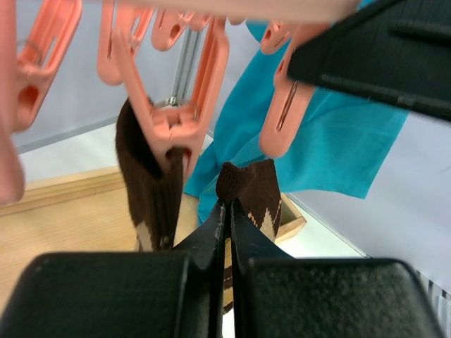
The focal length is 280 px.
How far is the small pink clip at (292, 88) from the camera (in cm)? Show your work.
Physical size ≈ 1.6 cm
Opposite edges: (274, 84), (313, 93)
Size in the image = √((313 − 274)² + (93 − 84)²) = 40 px
Distance from the camera = focal length × physical size / size in the image = 280 × 1.6 / 40 = 11.2 cm
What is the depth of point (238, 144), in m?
0.559
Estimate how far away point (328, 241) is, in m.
0.590
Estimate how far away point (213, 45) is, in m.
0.085
